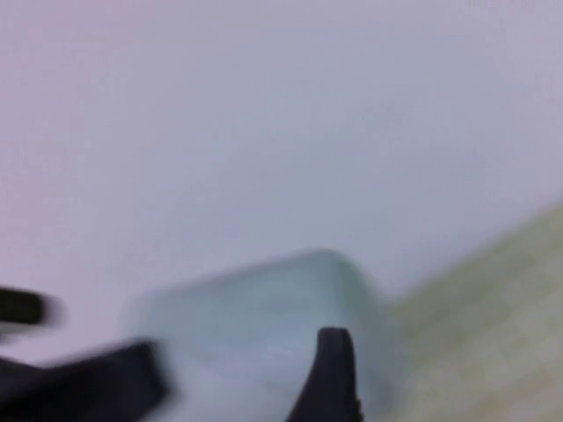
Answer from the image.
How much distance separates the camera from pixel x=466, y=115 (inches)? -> 19.8
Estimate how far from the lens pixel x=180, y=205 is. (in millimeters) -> 562
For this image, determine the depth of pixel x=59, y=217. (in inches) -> 22.7
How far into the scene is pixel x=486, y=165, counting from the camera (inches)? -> 20.9
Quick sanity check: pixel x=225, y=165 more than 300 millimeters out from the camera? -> yes
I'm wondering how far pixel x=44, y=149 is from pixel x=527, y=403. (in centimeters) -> 49.1
